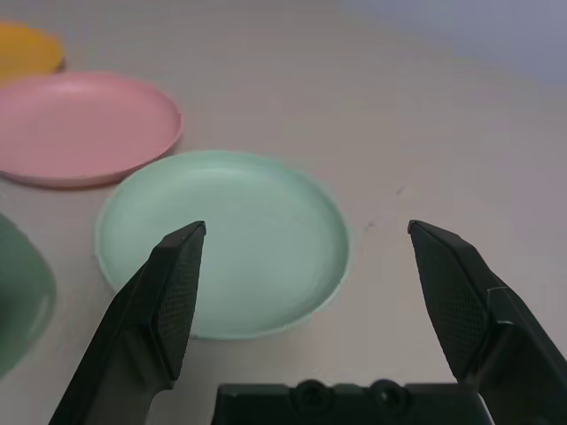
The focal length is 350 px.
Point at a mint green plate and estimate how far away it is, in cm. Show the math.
Location: (276, 250)
Endpoints: (97, 245), (348, 245)
Size in the image = 348 − 97 = 251 px
Actual size ≈ 17.9 cm
Distance from the camera = focal length × actual size ÷ size in the image = 350 × 17.9 ÷ 251 = 25.0 cm
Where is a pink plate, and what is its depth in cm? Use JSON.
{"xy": [77, 128], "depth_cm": 34.9}
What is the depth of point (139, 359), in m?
0.080
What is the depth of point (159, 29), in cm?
54.9
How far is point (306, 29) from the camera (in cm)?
60.8
